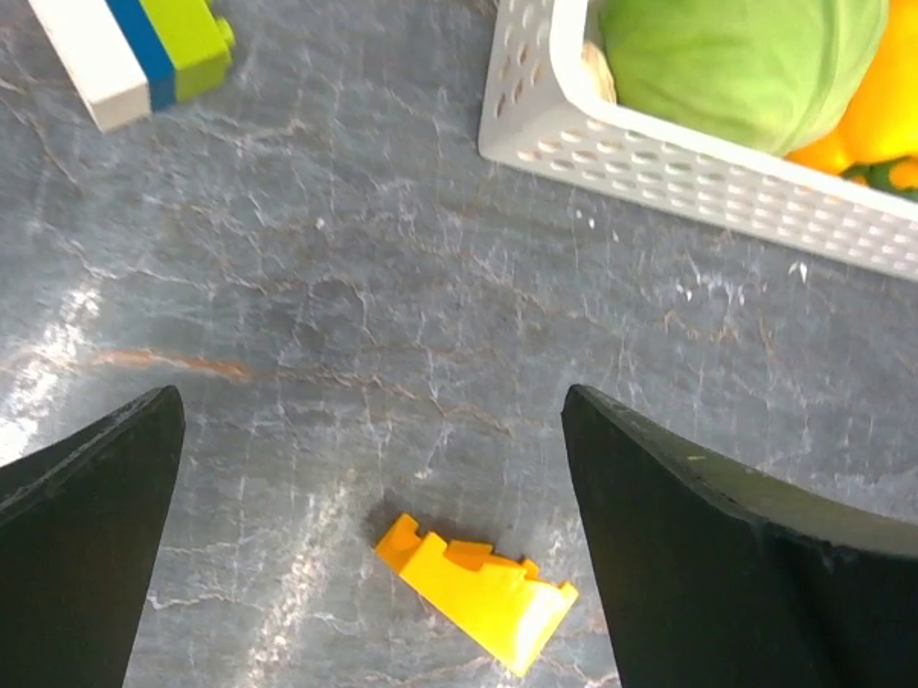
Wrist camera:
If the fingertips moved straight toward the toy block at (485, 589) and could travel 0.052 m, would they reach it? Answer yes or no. No
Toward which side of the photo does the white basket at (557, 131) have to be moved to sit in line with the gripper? Left
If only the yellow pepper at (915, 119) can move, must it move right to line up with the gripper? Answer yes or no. No
